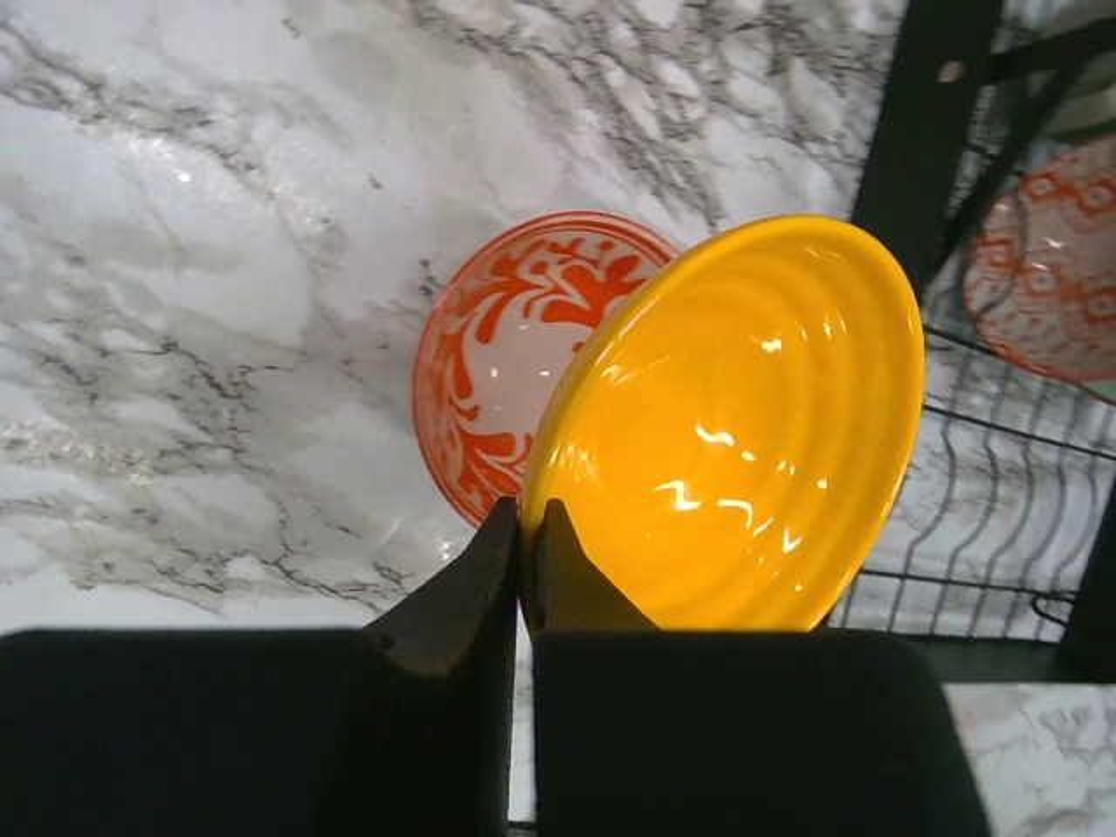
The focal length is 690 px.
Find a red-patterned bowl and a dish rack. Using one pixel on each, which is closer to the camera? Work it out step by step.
Red-patterned bowl: pixel (510, 321), depth ≈ 25.7 cm
Dish rack: pixel (989, 567), depth ≈ 43.1 cm
Comparison: 25.7 < 43.1
Closer to the camera: red-patterned bowl
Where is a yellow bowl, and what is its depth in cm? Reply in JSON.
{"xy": [726, 435], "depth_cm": 19.1}
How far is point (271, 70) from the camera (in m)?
0.224
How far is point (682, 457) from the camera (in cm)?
18.7
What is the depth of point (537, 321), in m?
0.262
